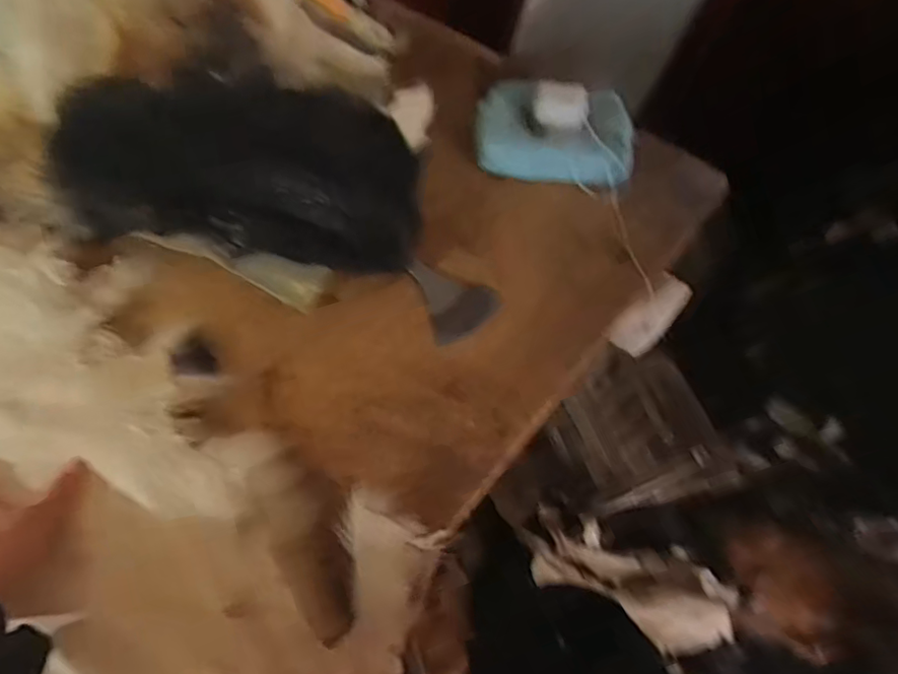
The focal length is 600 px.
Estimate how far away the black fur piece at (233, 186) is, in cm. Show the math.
Edges: (47, 143), (416, 189)
Actual size: about 36.1 cm
Apparent size = sqrt((416 - 47)^2 + (189 - 143)^2) = 372 px
Distance from the camera = focal length * actual size / apparent size = 600 * 36.1 / 372 = 58.2 cm
